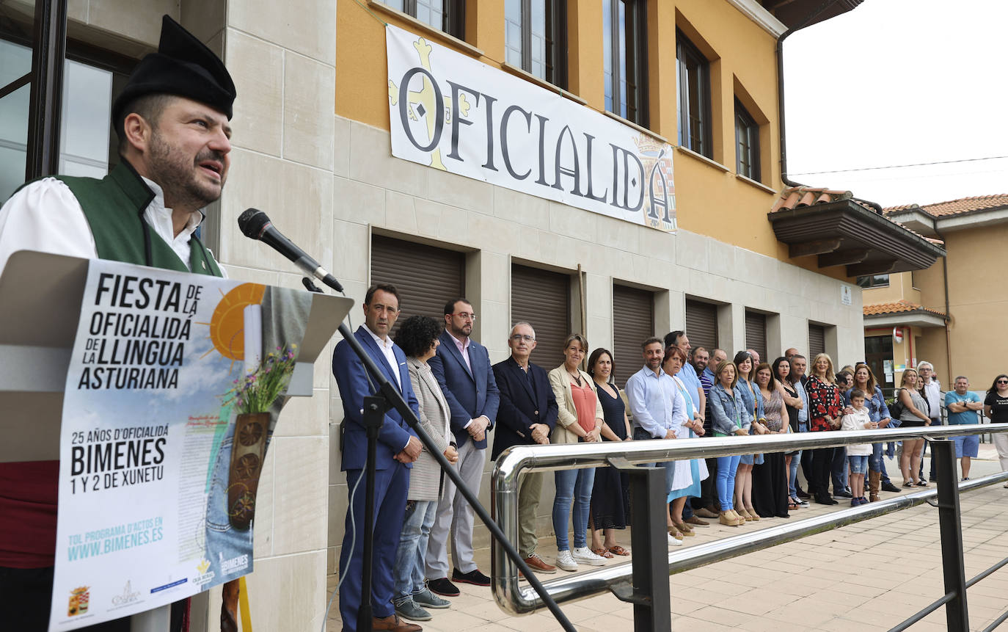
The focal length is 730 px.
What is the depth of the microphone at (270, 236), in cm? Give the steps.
Edges: (237, 222), (342, 286)
Real size parallel to the image plane ~ 32.6 cm
Size in pixels = sqrt((342 - 237)**2 + (286 - 222)**2) = 123 px
Depth = focal length * real size / size in pixels = 730 * 32.6 / 123 = 193.5 cm
